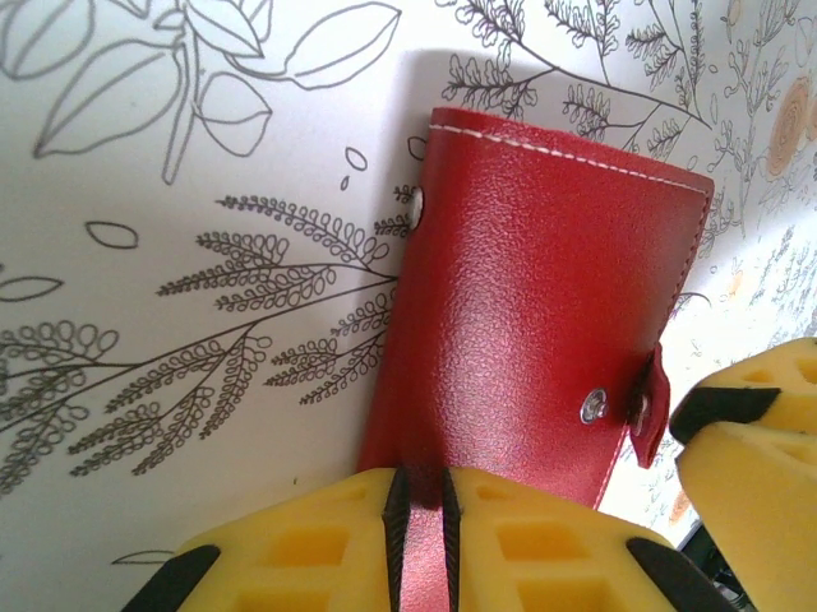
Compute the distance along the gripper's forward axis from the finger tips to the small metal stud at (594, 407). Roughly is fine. About 2cm, forward only.
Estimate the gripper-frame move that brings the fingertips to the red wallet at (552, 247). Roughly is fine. Shift 2cm to the right, 4cm up and 1cm forward.
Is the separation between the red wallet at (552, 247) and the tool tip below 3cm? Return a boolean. False
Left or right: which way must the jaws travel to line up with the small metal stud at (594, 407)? Pretty sure it's right.
